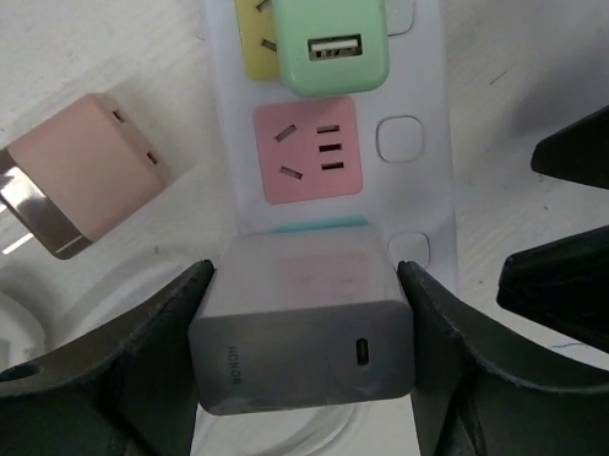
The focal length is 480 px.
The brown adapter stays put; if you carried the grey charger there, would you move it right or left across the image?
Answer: Left.
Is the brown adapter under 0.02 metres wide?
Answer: Nope.
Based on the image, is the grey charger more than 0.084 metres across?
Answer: Nope.
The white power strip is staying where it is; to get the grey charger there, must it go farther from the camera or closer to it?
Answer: Farther.
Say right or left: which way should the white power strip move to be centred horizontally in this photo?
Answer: Left.
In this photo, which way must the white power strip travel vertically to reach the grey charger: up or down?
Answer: Down.
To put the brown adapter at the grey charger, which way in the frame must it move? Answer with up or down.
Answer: Down.
